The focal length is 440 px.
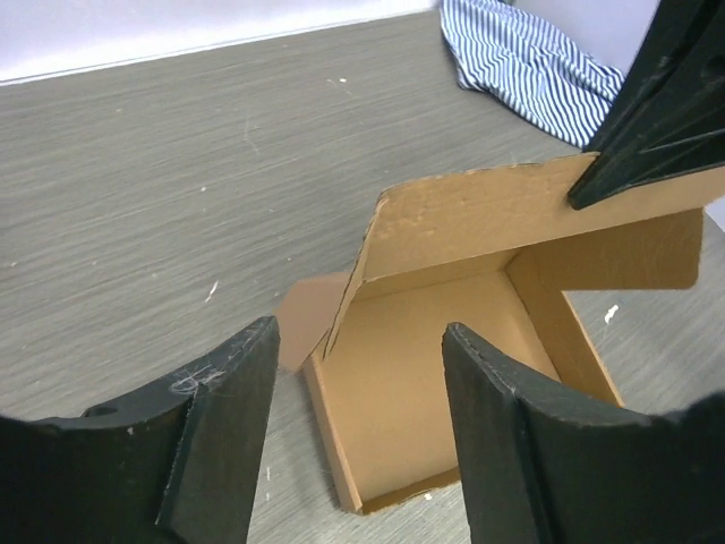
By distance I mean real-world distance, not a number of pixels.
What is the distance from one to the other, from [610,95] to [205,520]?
2.613 ft

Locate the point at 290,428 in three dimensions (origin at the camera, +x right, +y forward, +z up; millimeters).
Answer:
(-63, 385, -135)

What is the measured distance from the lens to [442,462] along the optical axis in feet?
1.307

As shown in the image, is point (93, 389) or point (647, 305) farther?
point (647, 305)

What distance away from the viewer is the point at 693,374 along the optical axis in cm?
50.5

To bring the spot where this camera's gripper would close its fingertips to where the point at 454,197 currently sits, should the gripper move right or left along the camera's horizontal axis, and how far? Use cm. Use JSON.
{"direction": "right", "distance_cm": 4.3}

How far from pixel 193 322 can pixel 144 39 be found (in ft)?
1.273

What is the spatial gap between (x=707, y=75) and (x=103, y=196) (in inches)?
19.15

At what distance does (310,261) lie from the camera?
0.466 m

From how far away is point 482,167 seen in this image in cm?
58.7

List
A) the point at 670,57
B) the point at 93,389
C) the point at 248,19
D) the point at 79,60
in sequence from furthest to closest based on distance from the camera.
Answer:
the point at 248,19, the point at 79,60, the point at 93,389, the point at 670,57

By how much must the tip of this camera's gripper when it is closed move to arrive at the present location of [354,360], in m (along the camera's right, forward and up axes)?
(-0.006, 0.275, -0.066)

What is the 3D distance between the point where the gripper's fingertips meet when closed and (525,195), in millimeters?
114

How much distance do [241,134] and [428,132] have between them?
0.245m

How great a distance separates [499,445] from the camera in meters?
0.090

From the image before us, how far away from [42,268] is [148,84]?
0.260 metres

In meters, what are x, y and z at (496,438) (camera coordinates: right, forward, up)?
(0.028, 0.091, -0.034)

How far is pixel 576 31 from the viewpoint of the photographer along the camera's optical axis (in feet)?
2.521

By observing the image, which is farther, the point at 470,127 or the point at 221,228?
the point at 470,127

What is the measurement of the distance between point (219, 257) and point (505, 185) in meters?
0.323

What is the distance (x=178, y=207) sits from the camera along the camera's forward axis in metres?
0.462

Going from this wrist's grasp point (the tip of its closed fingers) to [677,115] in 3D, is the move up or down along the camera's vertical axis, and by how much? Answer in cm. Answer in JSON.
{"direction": "up", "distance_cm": 8.3}

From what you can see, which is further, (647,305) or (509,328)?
(647,305)

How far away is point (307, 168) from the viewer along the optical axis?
52.3 cm

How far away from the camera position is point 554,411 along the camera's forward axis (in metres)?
0.072

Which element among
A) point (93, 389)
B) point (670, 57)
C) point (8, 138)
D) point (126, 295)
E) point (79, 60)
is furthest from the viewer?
point (79, 60)

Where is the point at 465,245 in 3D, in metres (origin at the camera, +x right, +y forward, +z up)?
(0.052, 0.225, 0.014)
